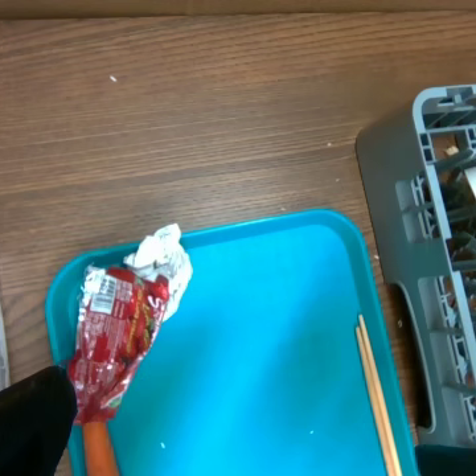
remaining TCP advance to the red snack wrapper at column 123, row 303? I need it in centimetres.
roughly 22.8cm

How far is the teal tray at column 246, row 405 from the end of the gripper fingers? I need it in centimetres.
roughly 33.4cm

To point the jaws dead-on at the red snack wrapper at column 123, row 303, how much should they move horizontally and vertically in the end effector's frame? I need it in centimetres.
13.0cm left, 13.4cm down

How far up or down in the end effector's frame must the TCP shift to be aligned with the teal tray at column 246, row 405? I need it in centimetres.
24.7cm down

